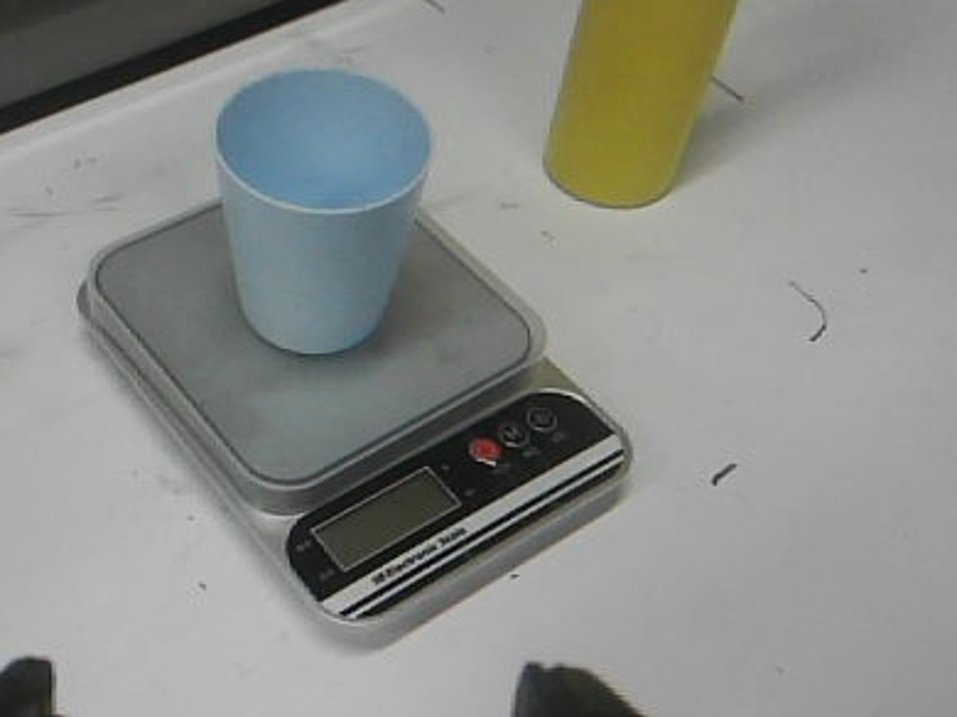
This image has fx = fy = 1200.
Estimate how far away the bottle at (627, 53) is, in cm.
51.4
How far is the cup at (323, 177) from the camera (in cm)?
42.8
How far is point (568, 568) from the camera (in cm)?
45.3
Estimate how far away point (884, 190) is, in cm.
59.3
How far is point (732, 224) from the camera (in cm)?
57.3
